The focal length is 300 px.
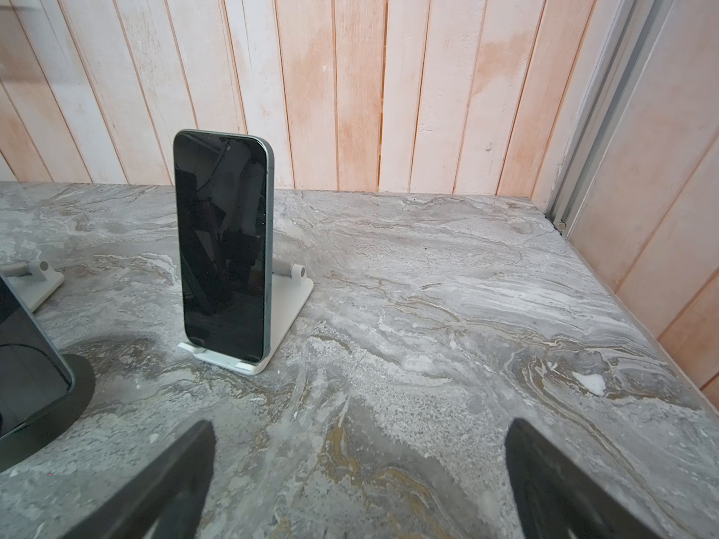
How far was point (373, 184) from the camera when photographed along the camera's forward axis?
0.486m

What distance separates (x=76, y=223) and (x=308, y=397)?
0.428 metres

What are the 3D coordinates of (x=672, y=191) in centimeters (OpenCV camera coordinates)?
(32.7, -7.7, 31.5)

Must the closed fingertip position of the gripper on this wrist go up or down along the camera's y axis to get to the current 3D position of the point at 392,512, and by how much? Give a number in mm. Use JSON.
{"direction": "down", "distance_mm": 79}

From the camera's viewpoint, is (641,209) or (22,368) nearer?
(22,368)

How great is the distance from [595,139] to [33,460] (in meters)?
0.615

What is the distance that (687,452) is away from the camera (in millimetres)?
196

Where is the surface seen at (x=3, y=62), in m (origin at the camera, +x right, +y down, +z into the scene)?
(-0.513, -0.280, 0.424)

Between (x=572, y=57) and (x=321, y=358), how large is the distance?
0.458 metres

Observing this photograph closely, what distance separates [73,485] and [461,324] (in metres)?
0.288

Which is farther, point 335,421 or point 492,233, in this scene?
point 492,233

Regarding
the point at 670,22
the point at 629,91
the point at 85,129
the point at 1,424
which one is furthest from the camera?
the point at 85,129

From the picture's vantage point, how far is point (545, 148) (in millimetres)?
440

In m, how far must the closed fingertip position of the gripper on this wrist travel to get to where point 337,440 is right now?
0.119

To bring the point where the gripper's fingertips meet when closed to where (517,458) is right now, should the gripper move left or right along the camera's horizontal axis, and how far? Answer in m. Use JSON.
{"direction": "right", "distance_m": 0.049}

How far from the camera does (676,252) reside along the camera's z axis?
1.020ft

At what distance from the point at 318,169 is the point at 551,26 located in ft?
1.140

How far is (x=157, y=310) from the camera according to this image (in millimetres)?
287

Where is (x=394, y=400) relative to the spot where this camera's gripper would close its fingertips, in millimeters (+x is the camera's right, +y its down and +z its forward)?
(26, 40, 125)

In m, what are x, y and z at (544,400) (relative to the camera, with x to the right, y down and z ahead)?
(0.134, 0.089, 0.221)

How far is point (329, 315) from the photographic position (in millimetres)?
281

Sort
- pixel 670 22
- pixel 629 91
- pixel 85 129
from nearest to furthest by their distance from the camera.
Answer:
pixel 670 22
pixel 629 91
pixel 85 129

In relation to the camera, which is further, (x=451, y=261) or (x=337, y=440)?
(x=451, y=261)

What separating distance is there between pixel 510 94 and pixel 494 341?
32.7 centimetres

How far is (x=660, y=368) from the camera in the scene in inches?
9.56

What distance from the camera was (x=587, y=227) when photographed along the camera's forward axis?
17.19 inches

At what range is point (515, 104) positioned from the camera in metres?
0.412
